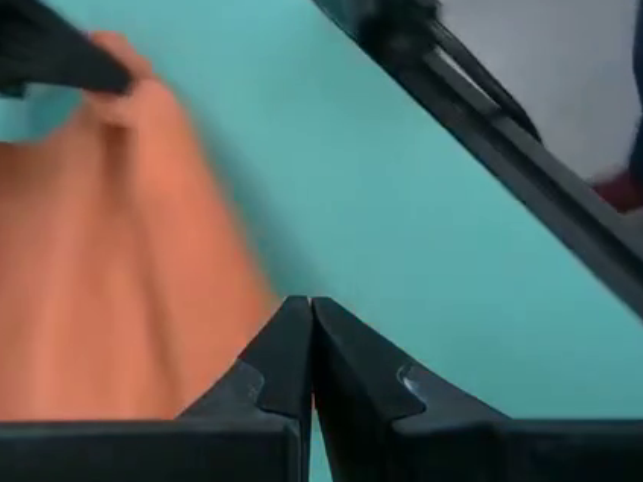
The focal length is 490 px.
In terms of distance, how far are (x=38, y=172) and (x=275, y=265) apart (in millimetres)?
169

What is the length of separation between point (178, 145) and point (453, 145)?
0.400 feet

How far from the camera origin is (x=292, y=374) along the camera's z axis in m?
0.070

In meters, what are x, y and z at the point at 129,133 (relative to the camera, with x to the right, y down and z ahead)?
(-0.101, -0.057, 0.247)

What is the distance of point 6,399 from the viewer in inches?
8.07

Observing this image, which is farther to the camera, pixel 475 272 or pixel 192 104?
pixel 192 104

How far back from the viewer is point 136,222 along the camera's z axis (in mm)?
226

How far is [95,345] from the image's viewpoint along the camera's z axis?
206mm

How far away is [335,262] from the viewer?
0.648 ft

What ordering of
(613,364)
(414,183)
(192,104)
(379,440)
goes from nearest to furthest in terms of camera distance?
(379,440), (613,364), (414,183), (192,104)

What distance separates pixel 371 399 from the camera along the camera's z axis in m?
0.065

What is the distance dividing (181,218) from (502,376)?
134 mm

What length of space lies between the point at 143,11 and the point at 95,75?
0.563 feet

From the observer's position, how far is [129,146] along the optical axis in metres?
0.247

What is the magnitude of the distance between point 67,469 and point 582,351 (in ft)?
0.491

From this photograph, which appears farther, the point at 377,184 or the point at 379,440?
the point at 377,184

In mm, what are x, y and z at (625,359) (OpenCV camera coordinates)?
(83, 33, 146)

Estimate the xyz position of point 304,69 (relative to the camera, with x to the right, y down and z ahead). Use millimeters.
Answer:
(-10, -95, 270)

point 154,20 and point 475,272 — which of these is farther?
point 154,20

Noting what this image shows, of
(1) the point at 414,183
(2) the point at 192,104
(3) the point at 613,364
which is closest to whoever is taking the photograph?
(3) the point at 613,364

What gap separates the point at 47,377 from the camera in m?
0.204

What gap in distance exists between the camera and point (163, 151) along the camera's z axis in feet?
0.734

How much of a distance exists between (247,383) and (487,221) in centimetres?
13.9
